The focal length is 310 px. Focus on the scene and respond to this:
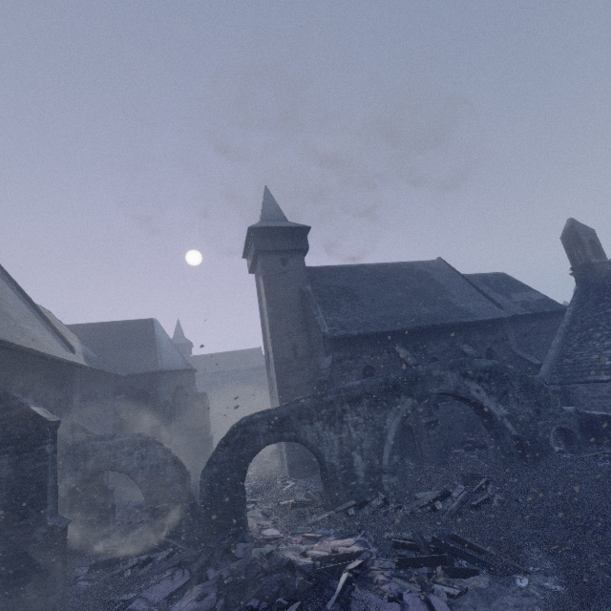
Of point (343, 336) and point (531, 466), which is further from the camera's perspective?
point (343, 336)

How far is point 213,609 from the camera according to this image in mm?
6906

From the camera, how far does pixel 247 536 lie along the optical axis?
985 centimetres

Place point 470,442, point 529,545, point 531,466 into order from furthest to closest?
point 470,442 > point 531,466 > point 529,545

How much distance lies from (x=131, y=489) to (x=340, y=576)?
51.9 ft

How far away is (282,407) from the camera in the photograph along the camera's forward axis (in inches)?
462

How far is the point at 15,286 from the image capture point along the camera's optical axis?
1369cm

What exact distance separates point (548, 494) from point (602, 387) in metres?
9.44

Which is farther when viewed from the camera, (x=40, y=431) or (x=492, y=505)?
(x=492, y=505)

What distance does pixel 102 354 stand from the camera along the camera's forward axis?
72.4ft

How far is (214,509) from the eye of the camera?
10.3 m

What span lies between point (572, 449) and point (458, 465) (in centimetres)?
498

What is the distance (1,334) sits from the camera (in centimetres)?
873

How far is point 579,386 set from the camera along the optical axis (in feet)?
53.1

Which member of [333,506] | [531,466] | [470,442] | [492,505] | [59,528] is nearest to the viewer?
[59,528]

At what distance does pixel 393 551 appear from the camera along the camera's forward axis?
8.00m

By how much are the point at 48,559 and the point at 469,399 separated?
586 inches

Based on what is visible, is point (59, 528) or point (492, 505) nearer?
point (59, 528)

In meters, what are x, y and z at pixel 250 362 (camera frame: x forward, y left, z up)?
(54.47, 9.79, -10.13)

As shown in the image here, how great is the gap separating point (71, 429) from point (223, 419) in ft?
78.4

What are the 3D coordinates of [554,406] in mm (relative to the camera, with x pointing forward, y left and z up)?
(13664, -11123, -4505)

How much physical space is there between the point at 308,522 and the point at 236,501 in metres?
2.63

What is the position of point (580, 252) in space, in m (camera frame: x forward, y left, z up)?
(20.50, -18.48, 3.56)
